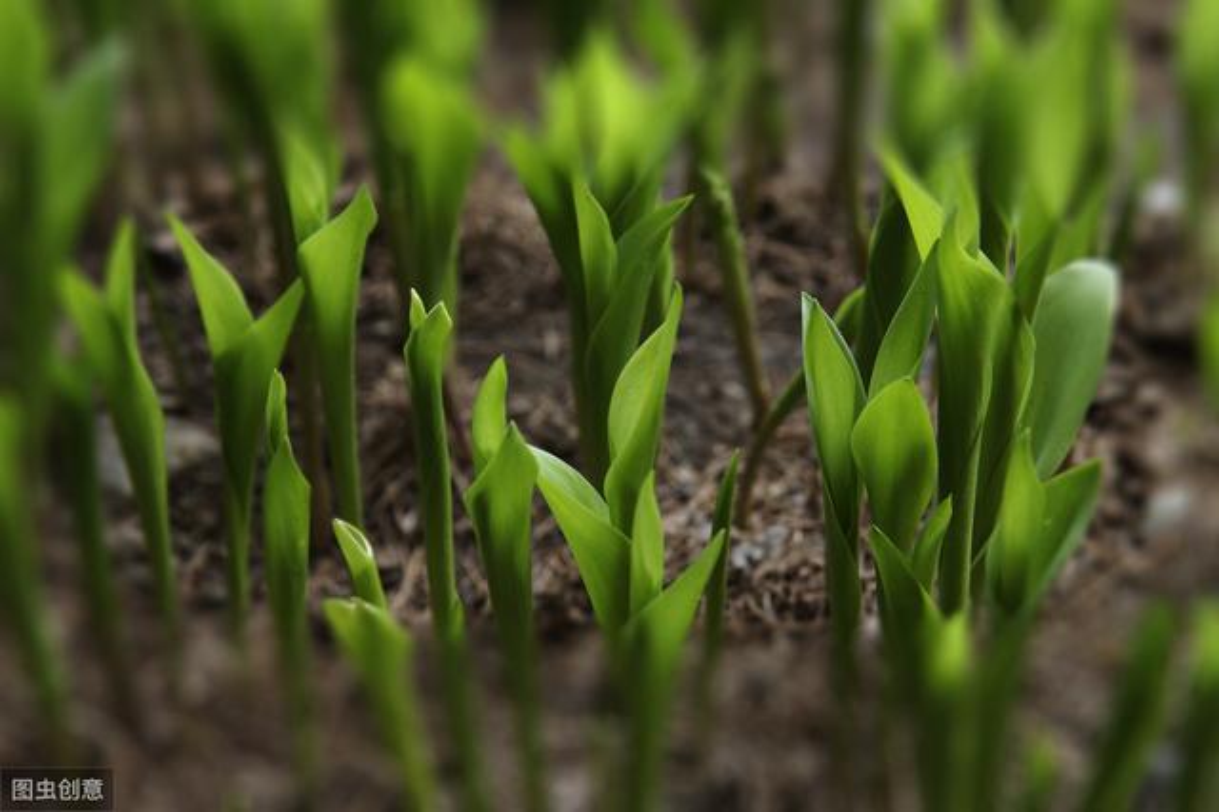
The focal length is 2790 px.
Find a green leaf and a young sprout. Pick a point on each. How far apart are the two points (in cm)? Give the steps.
Green leaf: pixel (130, 403), depth ≈ 72.0 cm
Young sprout: pixel (604, 216), depth ≈ 70.1 cm
Offset in the image plane ≈ 13.1 cm
Depth offset = 72.0 - 70.1 = 1.9 cm
Total distance = √(offset in the image plane² + depth offset²) = √(13.1² + 1.9²) = 13.2 cm
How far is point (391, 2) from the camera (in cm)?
84.6
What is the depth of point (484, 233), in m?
0.829
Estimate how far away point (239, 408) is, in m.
0.717
